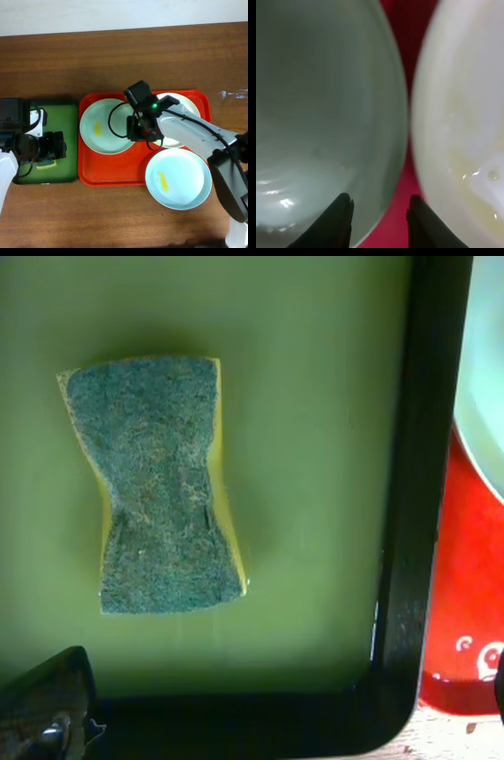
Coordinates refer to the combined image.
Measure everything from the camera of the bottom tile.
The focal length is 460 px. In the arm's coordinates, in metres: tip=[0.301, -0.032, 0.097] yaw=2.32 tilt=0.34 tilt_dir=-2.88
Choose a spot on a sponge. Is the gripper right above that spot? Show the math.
Sponge: at (160, 486)
Going straight down, the gripper lands at: (256, 548)
Gap right in the image ≈ -0.036 m
Gap up in the image ≈ 0.030 m
Image right, in the arm's axes = (cos(yaw), sin(yaw)) = (cos(2.32), sin(2.32)) = (-0.681, 0.732)
Image up, in the arm's axes = (-sin(yaw), cos(yaw)) = (-0.732, -0.681)
Move = gap right × image right + gap up × image up = -0.036 × (-0.681, 0.732) + 0.030 × (-0.732, -0.681) = (0.003, -0.047) m
Goal = tip + move = (0.301, -0.032) + (0.003, -0.047) = (0.304, -0.079) m
Distance to move = √(0.003² + (-0.047)²) = 0.047 m
Lined up (within 0.02 m)? 0.047 ≥ 0.02, so no
